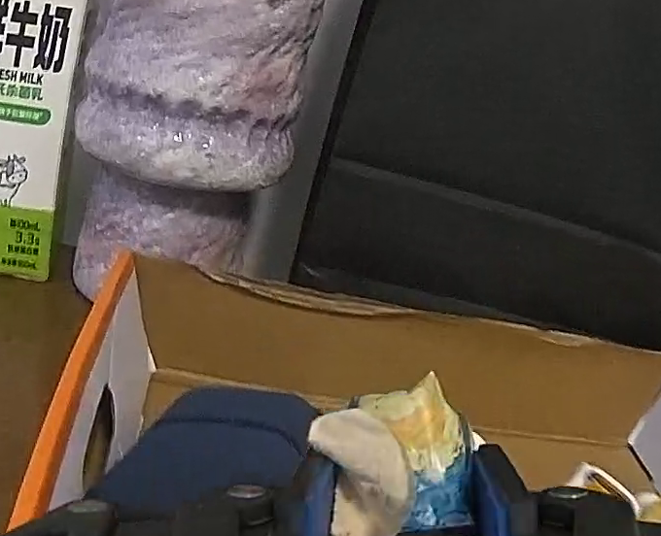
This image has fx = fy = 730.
Q: I'd like to know the distance between the spot at pixel <33, 261> and the spot at pixel <376, 210>. Report lengths in centimeters.
A: 22.2
Q: From the camera's point of view, is the spot at pixel <33, 261> or the spot at pixel <190, 458> farther away?
A: spot at pixel <33, 261>
Q: What distance separates the spot at pixel <190, 458> from the spot at pixel <347, 222> (centimeters)?
A: 19.6
Q: farther from camera: the spot at pixel <260, 244> than the spot at pixel <347, 222>? Reply YES or NO.
A: YES
